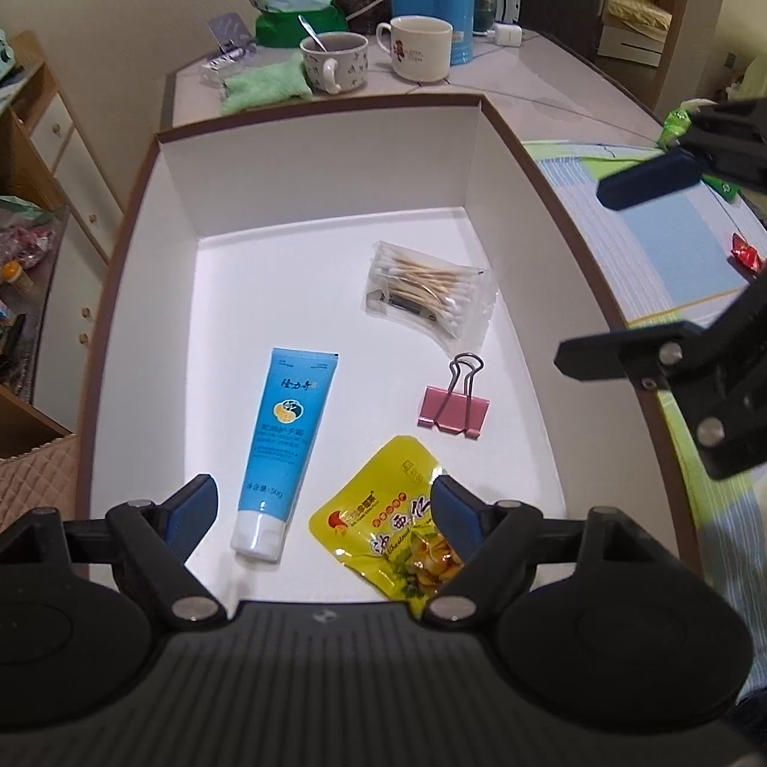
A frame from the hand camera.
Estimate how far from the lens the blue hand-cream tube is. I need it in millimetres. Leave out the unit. 296
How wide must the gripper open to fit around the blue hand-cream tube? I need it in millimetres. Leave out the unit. 35
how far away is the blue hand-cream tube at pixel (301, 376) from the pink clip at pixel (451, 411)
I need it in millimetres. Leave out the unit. 102
